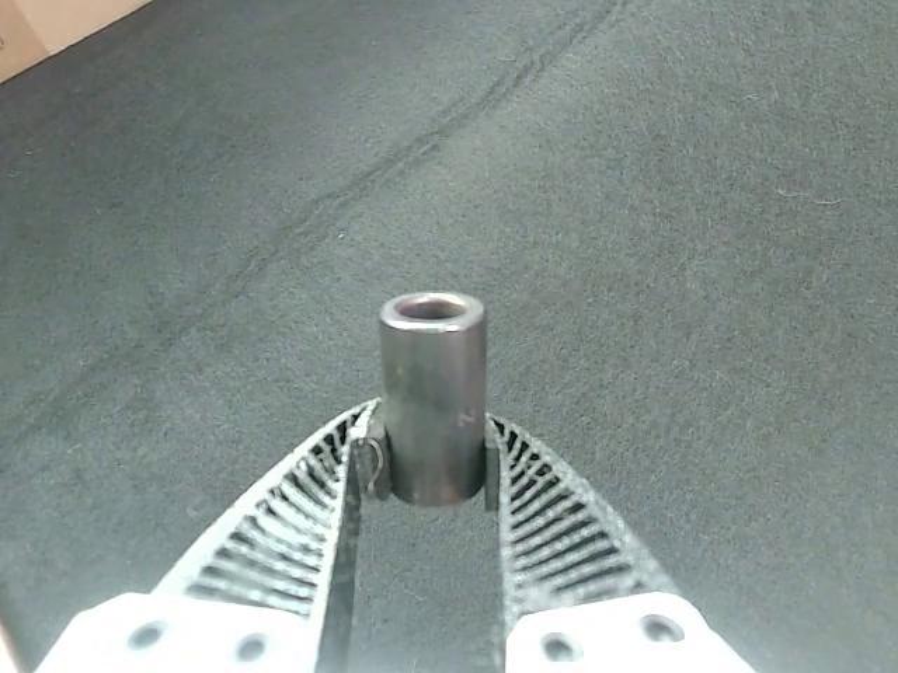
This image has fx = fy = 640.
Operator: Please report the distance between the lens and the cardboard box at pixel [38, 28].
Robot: That's 33.0cm.
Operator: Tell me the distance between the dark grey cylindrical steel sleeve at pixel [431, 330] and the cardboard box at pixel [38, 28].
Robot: Close to 34.0cm.
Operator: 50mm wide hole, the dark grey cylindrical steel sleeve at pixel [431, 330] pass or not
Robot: Yes.
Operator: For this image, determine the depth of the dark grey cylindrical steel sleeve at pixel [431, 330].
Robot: Roughly 11.1cm.
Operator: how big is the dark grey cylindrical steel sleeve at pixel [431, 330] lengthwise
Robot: 4.1cm, roughly.
